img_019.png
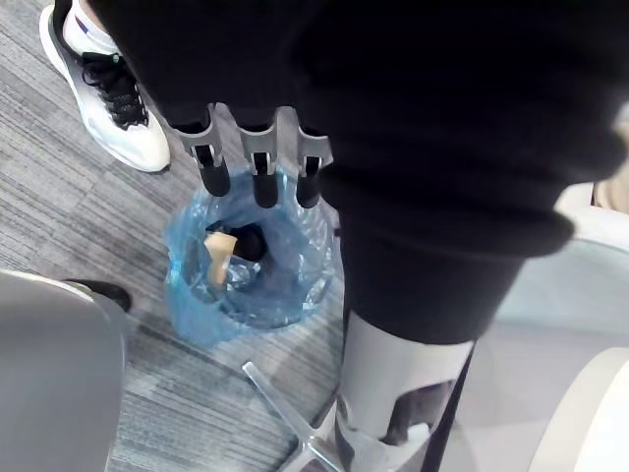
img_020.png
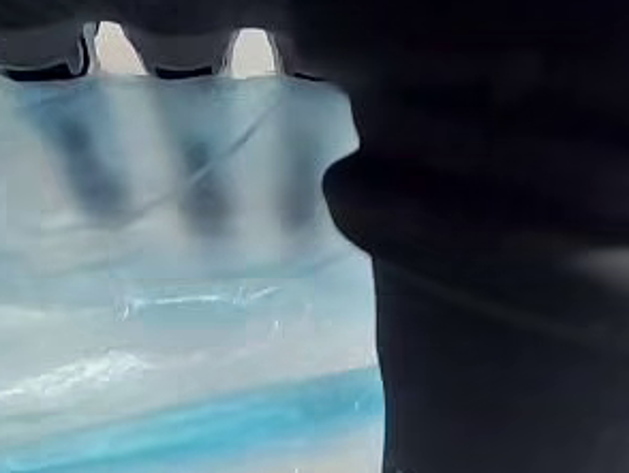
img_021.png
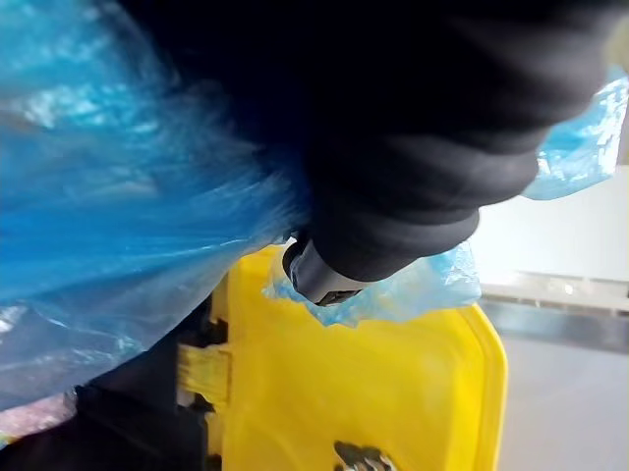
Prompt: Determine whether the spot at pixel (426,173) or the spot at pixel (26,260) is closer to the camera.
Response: The spot at pixel (426,173) is nearer.

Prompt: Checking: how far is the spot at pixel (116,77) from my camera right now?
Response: 7.1 cm or so.

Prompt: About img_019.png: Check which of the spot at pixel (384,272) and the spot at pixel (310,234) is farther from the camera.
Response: The spot at pixel (310,234).

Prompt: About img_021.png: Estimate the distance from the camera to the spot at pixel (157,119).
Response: Maybe 9.1 cm.

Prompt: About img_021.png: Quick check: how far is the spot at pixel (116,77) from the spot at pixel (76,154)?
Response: 2.5 cm or so.

